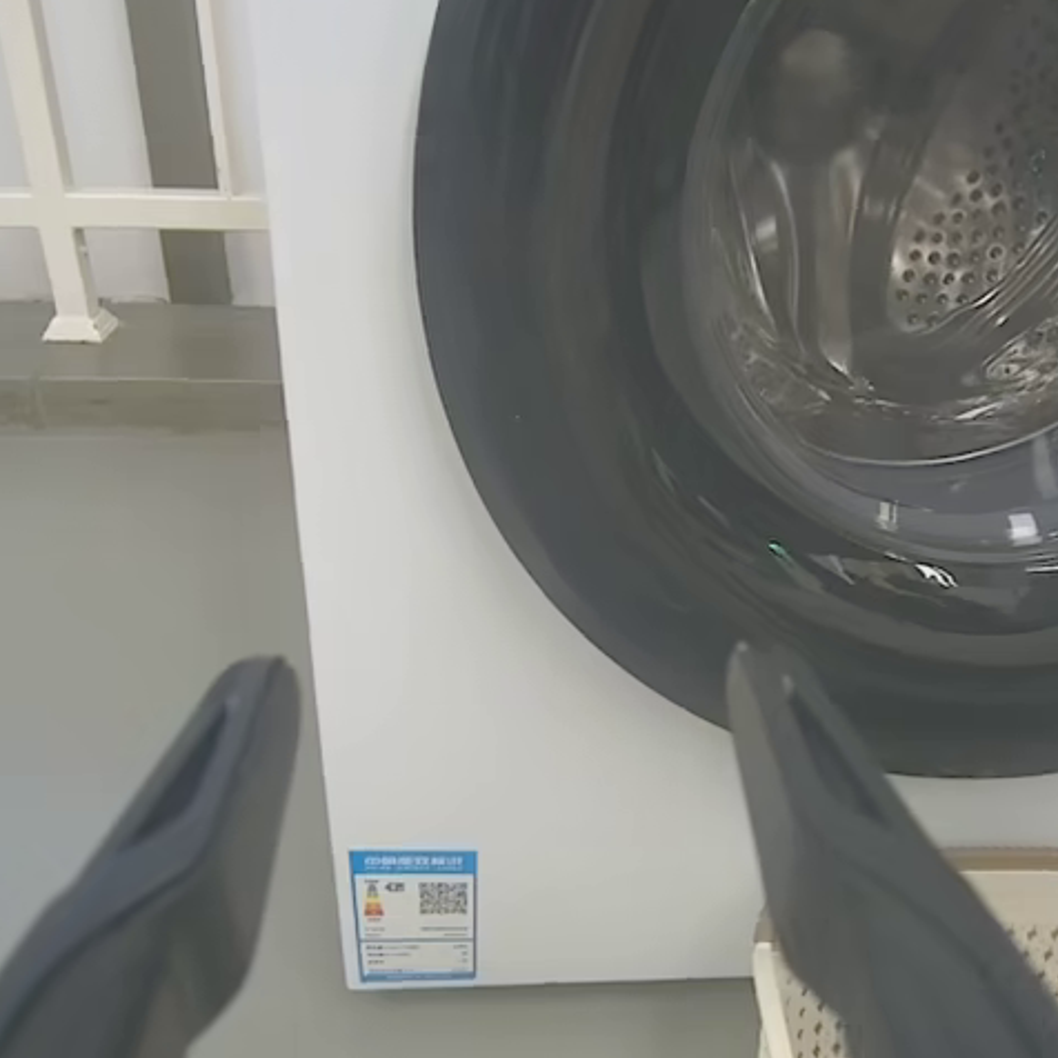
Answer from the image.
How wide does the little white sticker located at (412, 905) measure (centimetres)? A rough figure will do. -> 6 cm
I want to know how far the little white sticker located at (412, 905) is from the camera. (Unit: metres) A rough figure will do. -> 0.55 m
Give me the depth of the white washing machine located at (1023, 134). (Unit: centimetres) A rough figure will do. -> 43 cm
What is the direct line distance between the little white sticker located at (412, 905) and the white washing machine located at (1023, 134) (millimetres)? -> 445 mm
